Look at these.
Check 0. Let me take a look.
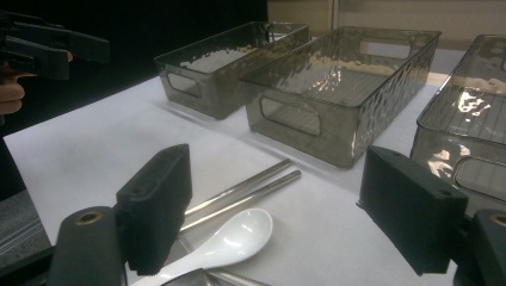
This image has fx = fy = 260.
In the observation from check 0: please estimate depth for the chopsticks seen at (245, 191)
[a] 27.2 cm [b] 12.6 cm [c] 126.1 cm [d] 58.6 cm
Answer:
[a]
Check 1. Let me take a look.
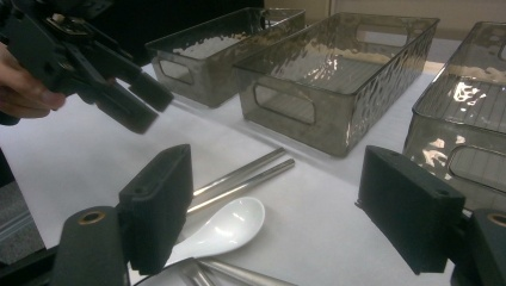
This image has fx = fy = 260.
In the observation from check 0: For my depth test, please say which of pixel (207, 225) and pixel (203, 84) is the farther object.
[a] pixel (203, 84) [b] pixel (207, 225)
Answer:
[a]
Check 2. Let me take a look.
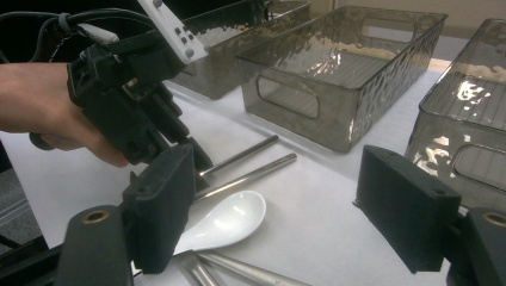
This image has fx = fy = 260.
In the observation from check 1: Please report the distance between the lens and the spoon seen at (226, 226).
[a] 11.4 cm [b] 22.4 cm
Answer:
[b]
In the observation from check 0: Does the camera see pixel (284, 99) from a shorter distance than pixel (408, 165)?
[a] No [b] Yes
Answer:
[a]
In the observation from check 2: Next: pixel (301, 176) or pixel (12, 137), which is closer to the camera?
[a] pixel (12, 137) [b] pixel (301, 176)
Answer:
[b]
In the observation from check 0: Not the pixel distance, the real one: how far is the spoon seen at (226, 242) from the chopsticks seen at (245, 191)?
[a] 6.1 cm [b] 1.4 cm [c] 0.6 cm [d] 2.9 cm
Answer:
[a]
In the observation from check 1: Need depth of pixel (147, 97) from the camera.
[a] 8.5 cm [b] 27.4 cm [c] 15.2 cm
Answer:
[b]
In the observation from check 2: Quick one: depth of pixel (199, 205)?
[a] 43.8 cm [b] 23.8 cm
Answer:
[b]
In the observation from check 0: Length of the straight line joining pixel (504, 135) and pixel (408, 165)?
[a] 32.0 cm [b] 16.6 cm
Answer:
[a]
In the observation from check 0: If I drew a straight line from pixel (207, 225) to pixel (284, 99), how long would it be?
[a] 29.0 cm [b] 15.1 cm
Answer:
[b]
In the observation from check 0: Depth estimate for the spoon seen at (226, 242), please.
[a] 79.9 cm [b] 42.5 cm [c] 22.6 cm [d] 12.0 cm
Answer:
[c]
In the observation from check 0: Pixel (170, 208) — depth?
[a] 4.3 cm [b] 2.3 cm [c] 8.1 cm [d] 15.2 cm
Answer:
[c]
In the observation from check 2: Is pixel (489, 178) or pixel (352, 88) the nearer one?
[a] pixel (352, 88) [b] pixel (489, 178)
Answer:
[b]
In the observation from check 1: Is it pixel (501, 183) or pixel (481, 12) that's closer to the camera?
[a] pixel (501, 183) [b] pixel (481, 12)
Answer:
[a]
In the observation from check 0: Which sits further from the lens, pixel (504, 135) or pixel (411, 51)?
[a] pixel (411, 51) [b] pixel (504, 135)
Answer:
[a]
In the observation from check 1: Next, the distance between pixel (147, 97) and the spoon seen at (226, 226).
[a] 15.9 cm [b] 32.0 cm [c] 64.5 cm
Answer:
[a]
